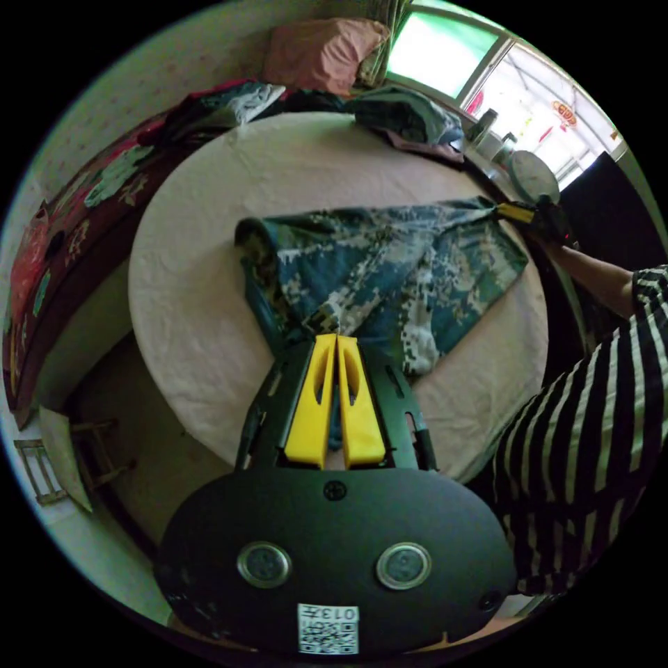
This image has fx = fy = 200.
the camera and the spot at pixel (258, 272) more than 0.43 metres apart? No.
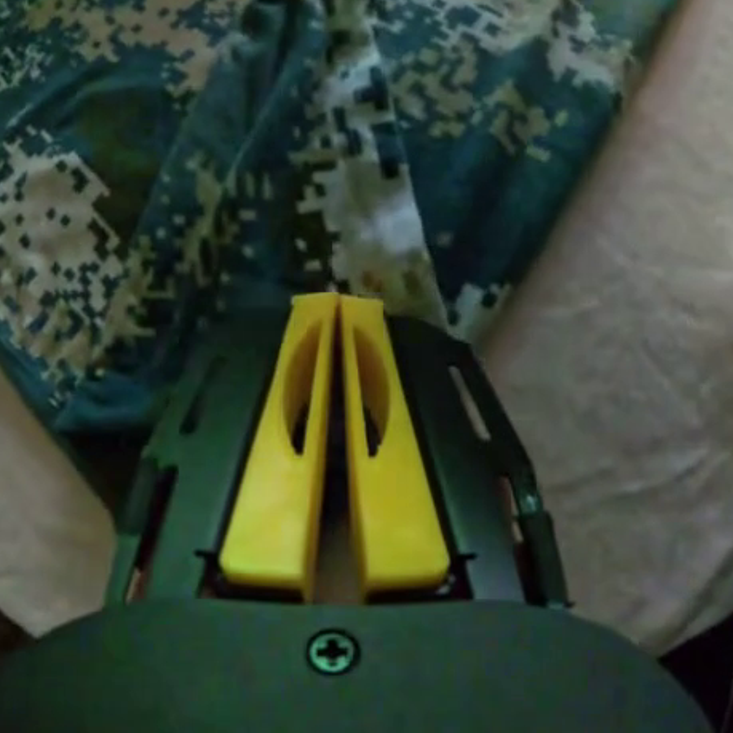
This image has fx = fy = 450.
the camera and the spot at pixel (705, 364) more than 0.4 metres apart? No.
